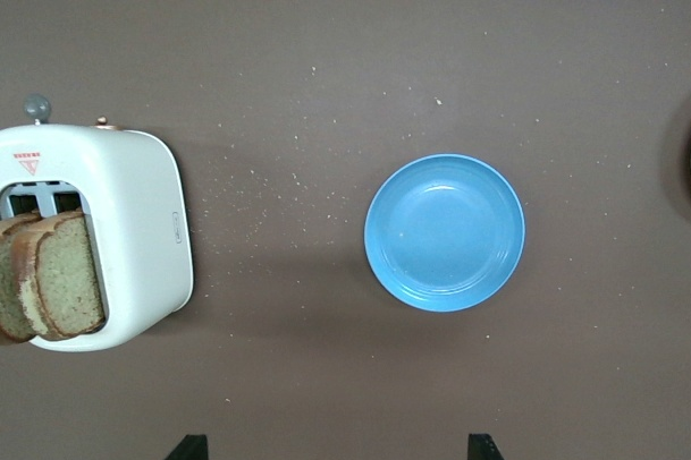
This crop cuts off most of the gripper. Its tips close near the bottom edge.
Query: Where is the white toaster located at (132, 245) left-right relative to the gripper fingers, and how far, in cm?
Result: Estimate: 22.2cm left.
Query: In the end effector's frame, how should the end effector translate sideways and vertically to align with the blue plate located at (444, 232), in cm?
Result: Shift 10.8cm right and 8.3cm up.
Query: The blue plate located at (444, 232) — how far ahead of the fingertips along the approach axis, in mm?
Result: 406mm ahead.
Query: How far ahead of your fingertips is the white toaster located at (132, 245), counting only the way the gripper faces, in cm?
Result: 27.5cm from the fingertips.
